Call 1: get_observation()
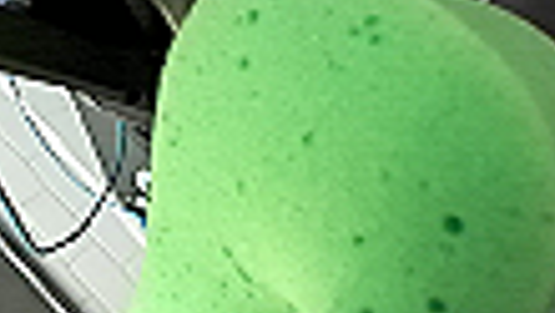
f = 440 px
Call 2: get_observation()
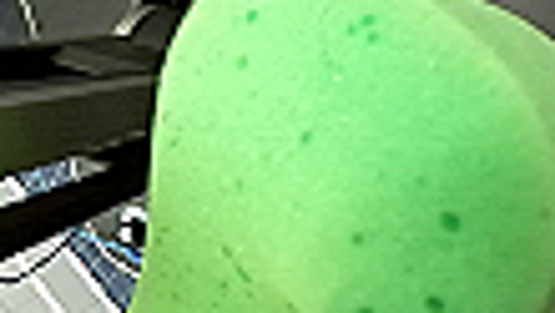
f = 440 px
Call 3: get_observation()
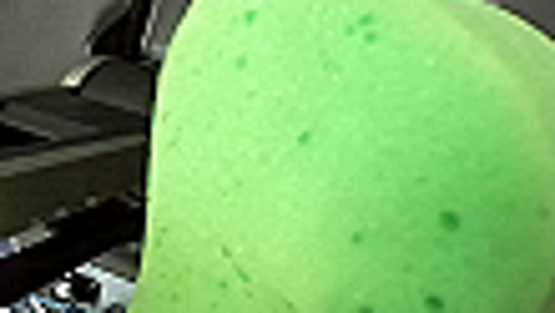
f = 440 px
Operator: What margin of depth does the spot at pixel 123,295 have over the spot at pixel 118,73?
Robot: 8.2 cm
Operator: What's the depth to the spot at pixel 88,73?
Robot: 37.3 cm
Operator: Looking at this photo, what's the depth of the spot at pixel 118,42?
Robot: 44.4 cm
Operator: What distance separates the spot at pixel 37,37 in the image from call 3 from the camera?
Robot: 47.6 cm
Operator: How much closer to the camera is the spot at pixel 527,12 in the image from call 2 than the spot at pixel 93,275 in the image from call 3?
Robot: 12.7 cm
